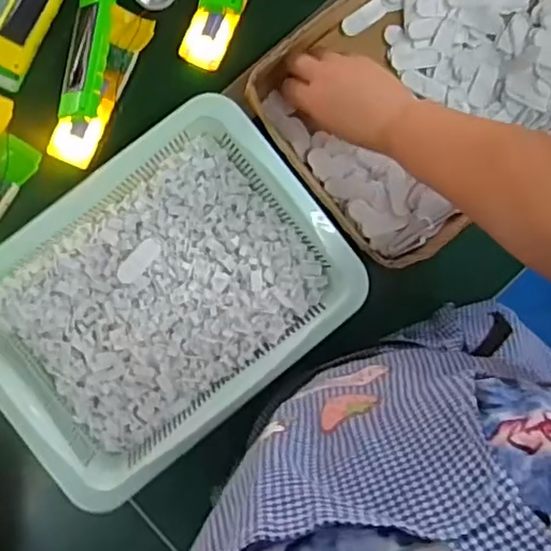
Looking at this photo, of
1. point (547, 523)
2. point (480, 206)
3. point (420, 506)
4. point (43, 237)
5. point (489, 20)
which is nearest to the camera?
point (547, 523)

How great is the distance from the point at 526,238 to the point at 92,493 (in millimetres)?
405

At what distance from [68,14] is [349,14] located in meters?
0.289

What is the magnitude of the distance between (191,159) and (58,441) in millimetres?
277

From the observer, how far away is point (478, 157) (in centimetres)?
45.7

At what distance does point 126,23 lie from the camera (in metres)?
0.610

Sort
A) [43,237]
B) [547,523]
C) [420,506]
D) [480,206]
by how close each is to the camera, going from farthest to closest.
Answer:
1. [43,237]
2. [480,206]
3. [420,506]
4. [547,523]

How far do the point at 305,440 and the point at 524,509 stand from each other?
145 mm

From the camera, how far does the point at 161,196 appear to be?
0.606 m

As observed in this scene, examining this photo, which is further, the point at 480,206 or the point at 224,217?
the point at 224,217

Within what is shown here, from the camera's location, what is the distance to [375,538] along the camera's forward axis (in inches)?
11.85

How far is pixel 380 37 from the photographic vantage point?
25.33 inches

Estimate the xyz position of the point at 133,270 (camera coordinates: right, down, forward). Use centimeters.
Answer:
(-13.6, -0.7, 60.8)

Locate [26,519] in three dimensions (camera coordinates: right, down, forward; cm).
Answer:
(-26.6, 25.3, 70.7)

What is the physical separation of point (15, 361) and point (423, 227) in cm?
39.5

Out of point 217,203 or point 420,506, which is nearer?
point 420,506

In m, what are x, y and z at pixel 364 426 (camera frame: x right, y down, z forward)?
(0.048, 0.080, 0.371)

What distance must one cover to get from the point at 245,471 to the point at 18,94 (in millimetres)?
446

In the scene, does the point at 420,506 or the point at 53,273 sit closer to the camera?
the point at 420,506

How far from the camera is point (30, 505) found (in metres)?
0.708

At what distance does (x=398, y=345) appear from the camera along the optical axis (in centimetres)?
57.3

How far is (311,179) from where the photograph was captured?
25.01 inches

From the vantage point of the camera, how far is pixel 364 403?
1.324 feet
